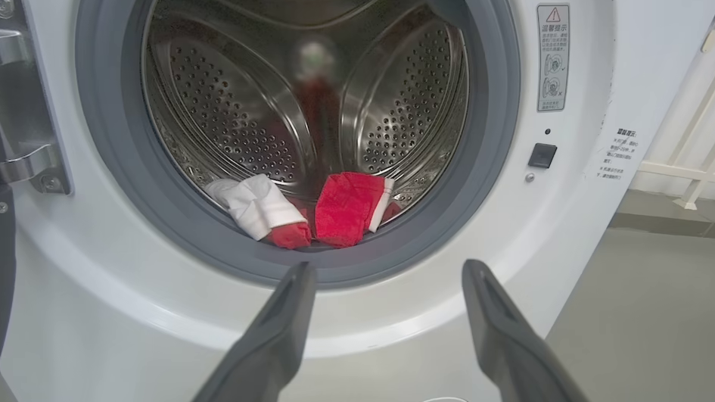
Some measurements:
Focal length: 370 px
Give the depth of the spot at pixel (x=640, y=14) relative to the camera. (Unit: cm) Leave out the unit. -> 25.1
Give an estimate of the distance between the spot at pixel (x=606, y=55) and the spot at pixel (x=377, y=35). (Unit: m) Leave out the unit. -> 0.335
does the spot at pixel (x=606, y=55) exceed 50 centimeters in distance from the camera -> No
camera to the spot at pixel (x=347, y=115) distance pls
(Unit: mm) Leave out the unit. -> 606
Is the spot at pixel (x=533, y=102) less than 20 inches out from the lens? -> Yes
